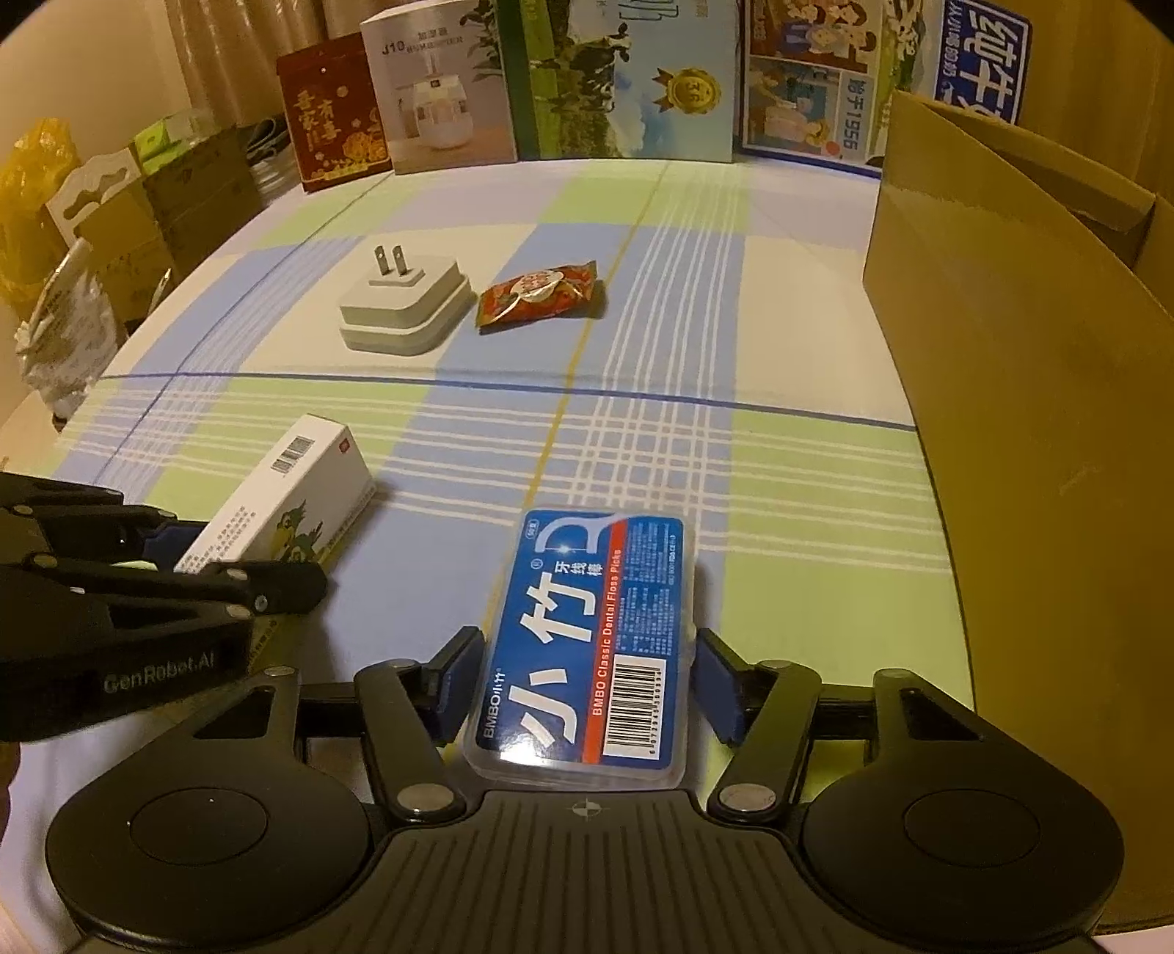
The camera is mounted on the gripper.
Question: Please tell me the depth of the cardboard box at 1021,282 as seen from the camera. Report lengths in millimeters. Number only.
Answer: 115

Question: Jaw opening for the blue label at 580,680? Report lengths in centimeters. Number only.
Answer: 4.2

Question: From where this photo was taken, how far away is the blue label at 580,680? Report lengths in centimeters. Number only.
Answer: 11.7

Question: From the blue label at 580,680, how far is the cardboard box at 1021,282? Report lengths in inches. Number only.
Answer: 6.6

